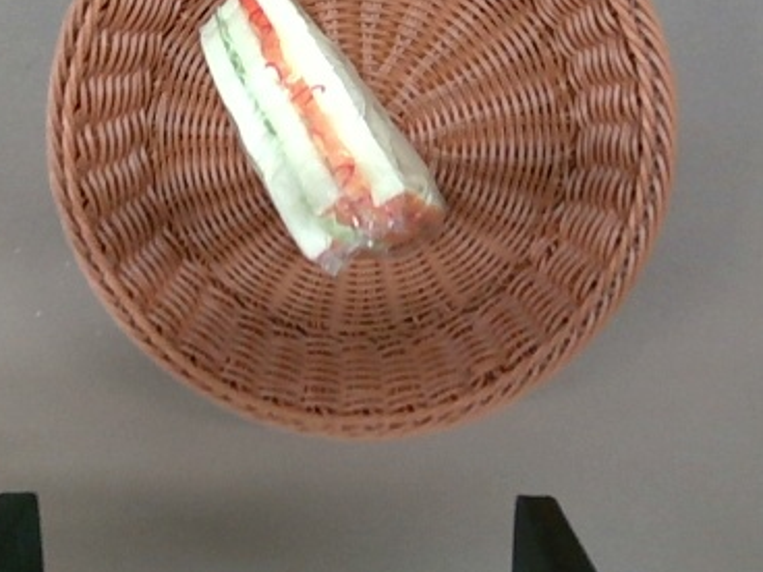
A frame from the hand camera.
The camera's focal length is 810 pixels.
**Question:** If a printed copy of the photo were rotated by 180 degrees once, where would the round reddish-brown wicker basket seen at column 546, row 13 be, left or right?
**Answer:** Left

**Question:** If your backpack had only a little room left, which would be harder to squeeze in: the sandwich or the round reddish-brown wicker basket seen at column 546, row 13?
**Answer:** The round reddish-brown wicker basket

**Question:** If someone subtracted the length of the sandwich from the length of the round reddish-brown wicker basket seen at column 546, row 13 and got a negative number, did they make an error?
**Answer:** Yes

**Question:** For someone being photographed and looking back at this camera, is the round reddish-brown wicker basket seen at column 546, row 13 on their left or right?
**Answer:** Left

